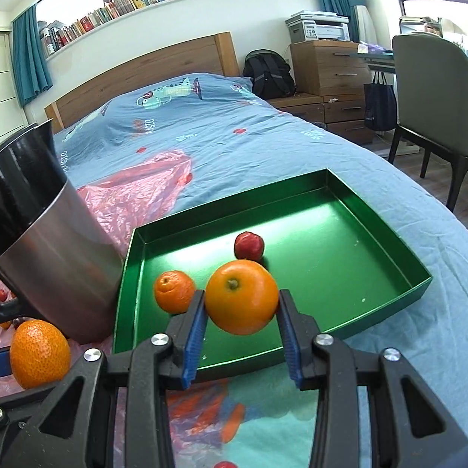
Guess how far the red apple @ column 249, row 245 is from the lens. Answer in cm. 23.9 centimeters.
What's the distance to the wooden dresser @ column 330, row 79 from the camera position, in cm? 123.1 centimeters.
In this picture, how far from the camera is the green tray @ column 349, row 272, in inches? 8.6 inches.
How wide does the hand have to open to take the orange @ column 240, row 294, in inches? 1.4 inches.
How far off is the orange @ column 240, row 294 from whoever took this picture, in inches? 3.9 inches.
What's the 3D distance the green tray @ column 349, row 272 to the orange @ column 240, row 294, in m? 0.164 meters.
